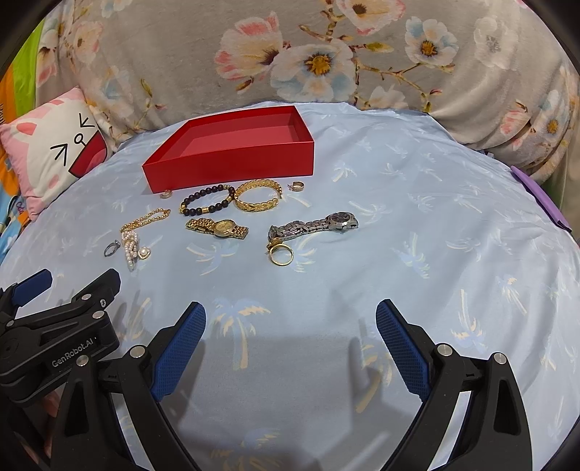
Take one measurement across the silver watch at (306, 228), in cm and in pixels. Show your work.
True size: about 8.6 cm
Endpoints: (268, 236), (355, 218)
Size in pixels = sqrt((355 - 268)^2 + (236 - 218)^2) = 89 px
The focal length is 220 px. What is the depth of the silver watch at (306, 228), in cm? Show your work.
Depth = focal length * true size / size in pixels = 220 * 8.6 / 89 = 21.3 cm
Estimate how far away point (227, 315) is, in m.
0.148
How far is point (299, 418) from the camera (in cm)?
9.7
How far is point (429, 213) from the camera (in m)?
0.233
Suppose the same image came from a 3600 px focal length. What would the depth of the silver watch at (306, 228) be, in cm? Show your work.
Depth = focal length * true size / size in pixels = 3600 * 8.6 / 89 = 347.9 cm
